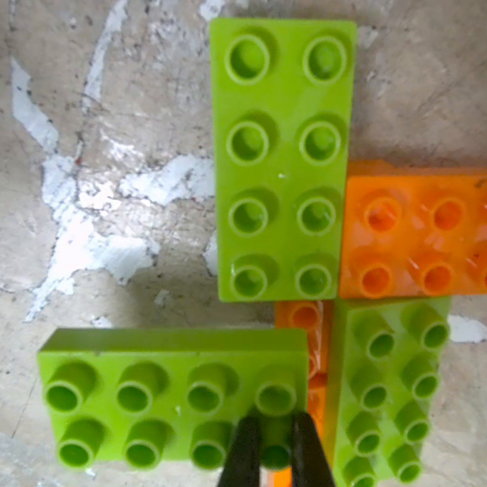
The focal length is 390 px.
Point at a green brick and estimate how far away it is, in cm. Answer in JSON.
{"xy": [281, 64], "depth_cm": 8.4}
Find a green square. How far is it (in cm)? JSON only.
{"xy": [389, 337], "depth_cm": 10.3}
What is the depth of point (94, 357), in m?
0.09
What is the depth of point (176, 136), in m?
0.11
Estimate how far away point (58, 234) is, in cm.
11.4
